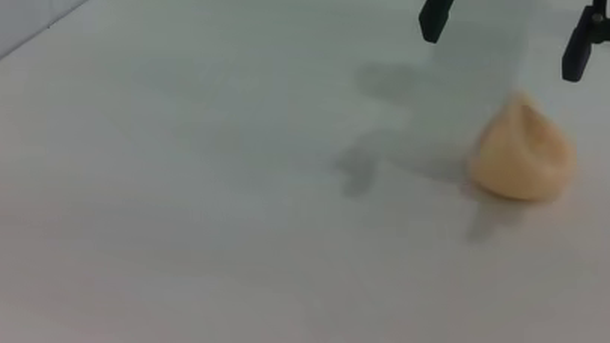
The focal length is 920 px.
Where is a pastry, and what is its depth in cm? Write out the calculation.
Position in the image: (521, 151)
Edges: (486, 128), (563, 191)
Apparent span = sqrt((563 - 486)^2 + (191 - 128)^2) = 99 px
True span ≈ 5.2 cm
Depth = focal length * true span / apparent span = 920 * 5.2 / 99 = 48.3 cm
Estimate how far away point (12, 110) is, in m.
0.569
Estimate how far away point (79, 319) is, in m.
0.410
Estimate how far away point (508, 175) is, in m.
0.486
